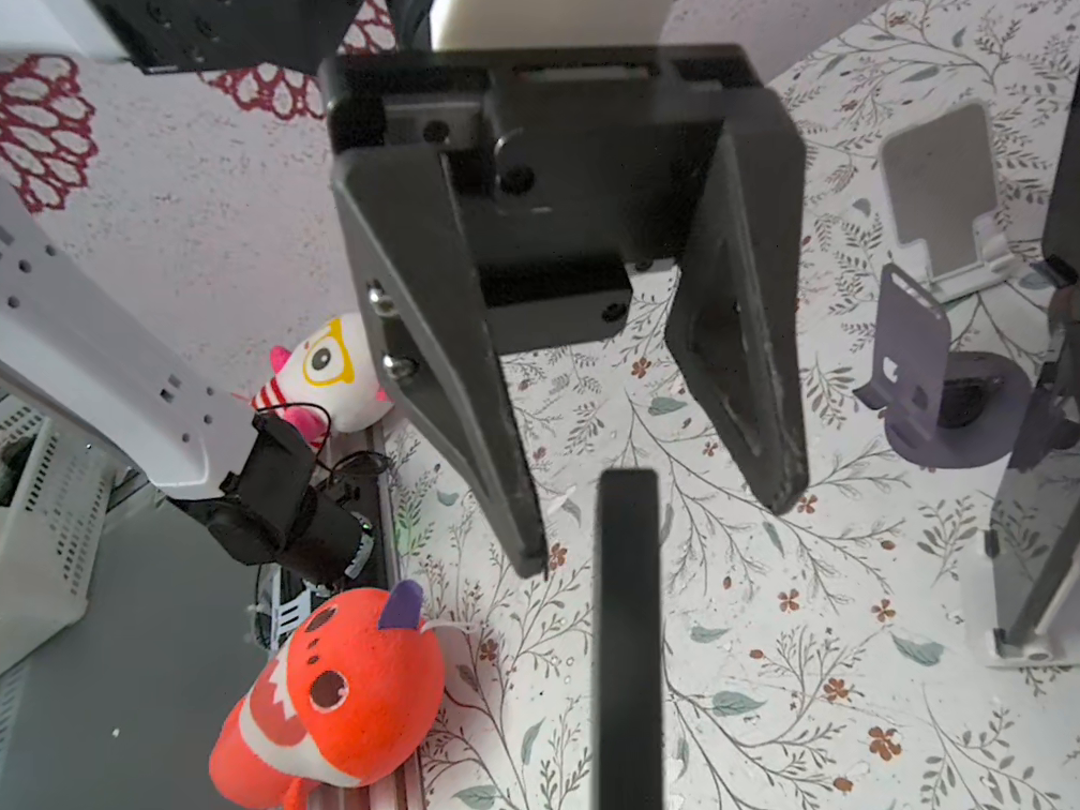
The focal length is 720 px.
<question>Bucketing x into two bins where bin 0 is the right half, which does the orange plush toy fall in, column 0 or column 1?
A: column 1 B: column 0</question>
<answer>A</answer>
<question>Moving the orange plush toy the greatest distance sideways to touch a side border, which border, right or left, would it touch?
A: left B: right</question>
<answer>B</answer>
